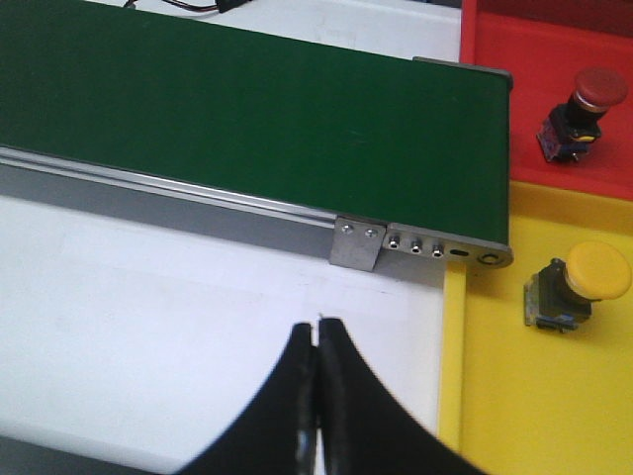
[request] What's the depth to the spot at pixel (307, 100)? Tell me briefly.
[reply] The spot at pixel (307, 100) sits about 35.9 centimeters away.
[request] Compared with the spot at pixel (473, 459), is the spot at pixel (534, 237) closer to the camera?
[reply] no
[request] distance camera the spot at pixel (201, 279)
Tell me briefly.
[reply] 36.1 centimeters or so.
[request] how far away is the spot at pixel (492, 140) from the camera in this shot
Tell me briefly.
[reply] The depth is 34.9 centimeters.
[request] What's the camera depth reading for the spot at pixel (569, 373)? Tell me briefly.
[reply] I'd estimate 33.7 centimeters.
[request] What's the range from the camera to the spot at pixel (97, 187)? Tell me briefly.
[reply] 39.6 centimeters.
[request] How far are the spot at pixel (307, 100) and the spot at pixel (201, 279) from each other? Tell me briefly.
[reply] Close to 15.4 centimeters.
